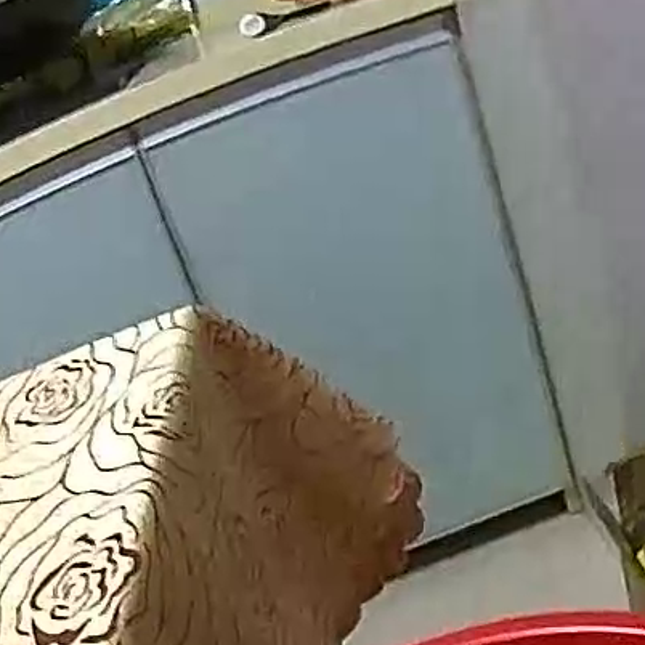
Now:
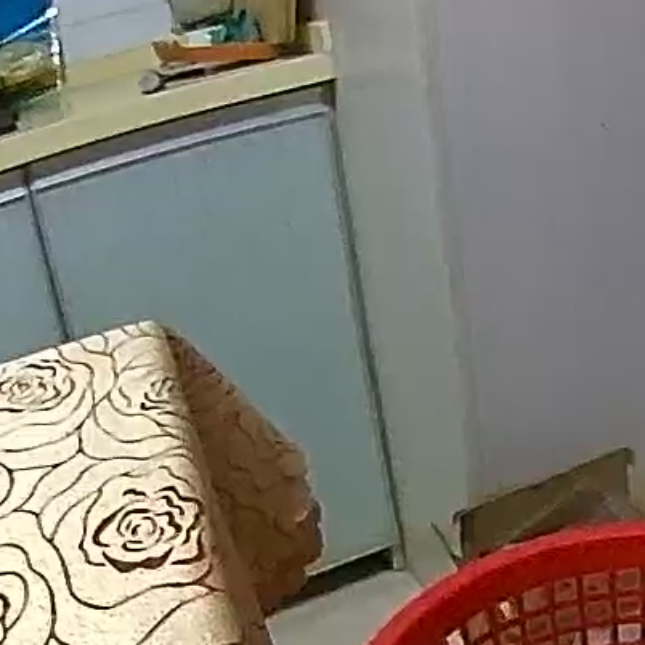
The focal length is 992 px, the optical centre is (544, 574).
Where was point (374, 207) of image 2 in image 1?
[507, 138]
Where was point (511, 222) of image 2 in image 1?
out of view
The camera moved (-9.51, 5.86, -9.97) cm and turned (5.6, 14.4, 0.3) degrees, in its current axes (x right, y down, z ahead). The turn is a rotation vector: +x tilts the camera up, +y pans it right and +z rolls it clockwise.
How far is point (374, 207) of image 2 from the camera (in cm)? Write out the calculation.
In image 1: (507, 138)
Lens distortion: too large to triangulate
Depth ≈ 110.0 cm
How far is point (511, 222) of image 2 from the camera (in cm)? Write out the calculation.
In image 1: out of view, so can't triangulate
Depth ≈ 101.0 cm
